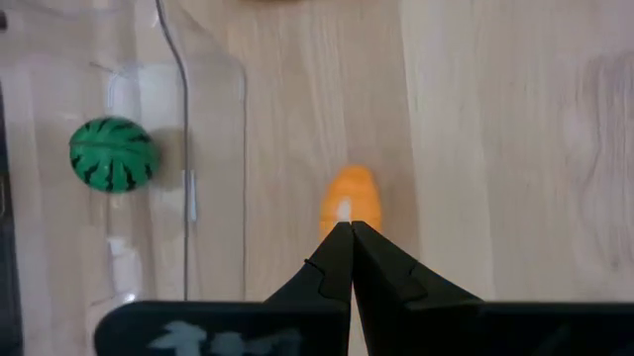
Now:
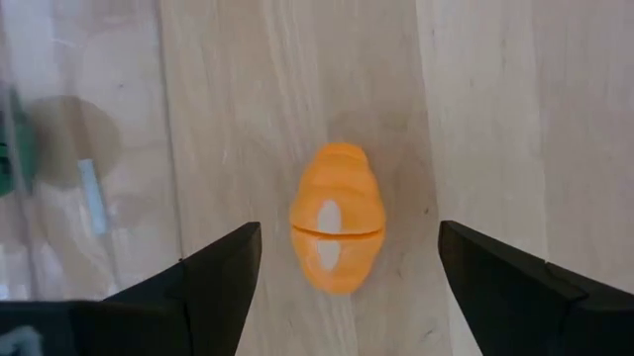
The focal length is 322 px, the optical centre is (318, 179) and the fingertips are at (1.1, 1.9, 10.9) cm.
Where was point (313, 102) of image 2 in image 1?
[339, 138]
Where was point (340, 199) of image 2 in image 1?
[352, 201]
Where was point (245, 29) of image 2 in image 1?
[299, 93]
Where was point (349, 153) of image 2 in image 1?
[361, 171]
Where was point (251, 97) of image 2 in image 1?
[299, 134]
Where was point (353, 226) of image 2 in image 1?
[359, 218]
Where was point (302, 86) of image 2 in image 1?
[333, 128]
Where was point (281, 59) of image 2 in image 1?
[321, 111]
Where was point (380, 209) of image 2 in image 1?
[378, 208]
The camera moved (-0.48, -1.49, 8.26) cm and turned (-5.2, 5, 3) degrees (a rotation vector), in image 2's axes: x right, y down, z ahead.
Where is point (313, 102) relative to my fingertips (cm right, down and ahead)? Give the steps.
Same point in image 1: (339, 138)
Lens distortion: small
With the camera's turn undone = (339, 138) rotated by (5.2, -5, -3) degrees = (308, 108)
Shift in y = 108 - 102 = 6 px, too small to triangulate
Estimated depth ≈ 15.5 cm
Right of the camera = (x - centre x) × depth / focal length = (313 - 318) × 15.5 / 322 = -0.2 cm
Down from the camera = (y - centre y) × depth / focal length = (102 - 179) × 15.5 / 322 = -3.7 cm
From the fingertips = (right, down, depth) - fingertips = (-0.2, -3.7, 15.5) - (1.1, 1.9, 10.9) = (-1.3, -5.6, 4.6) cm
Would closing now pinch that exact spot? no
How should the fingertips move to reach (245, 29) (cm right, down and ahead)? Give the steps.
Same point in image 1: (299, 93)
Lens distortion: small
With the camera's turn undone = (299, 93) rotated by (5.2, -5, -3) degrees = (264, 62)
Shift in y = 62 - 29 = 33 px
Pixels from centre = 62 - 179 = -117 px
Depth = (focal length × move down - pixels from centre × move ahead) / shift = (322 × (-1.49) - (-117) × 8.26) / 33 = (-479.78 - (-966.42)) / 33 = 486.64 / 33 = 14.7 cm
Right of the camera = (x - centre x) × depth / focal length = (245 - 318) × 14.7 / 322 = -3.3 cm
Down from the camera = (y - centre y) × depth / focal length = (29 - 179) × 14.7 / 322 = -6.8 cm
From the fingertips = (right, down, depth) - fingertips = (-3.3, -6.8, 14.7) - (1.1, 1.9, 10.9) = (-4.4, -8.7, 3.8) cm
Would closing now pinch that exact spot? no
